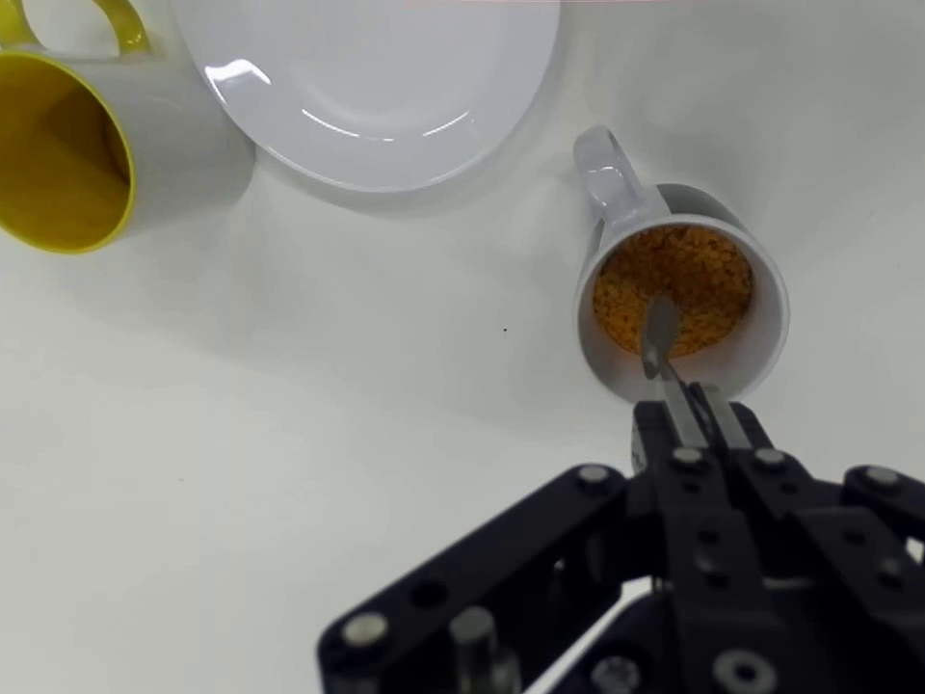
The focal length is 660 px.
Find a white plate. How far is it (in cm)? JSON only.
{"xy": [379, 88], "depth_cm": 34.0}
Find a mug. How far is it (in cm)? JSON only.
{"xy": [100, 147], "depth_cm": 35.1}
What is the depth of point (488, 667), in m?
0.087
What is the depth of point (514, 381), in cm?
40.0
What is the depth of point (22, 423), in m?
0.444
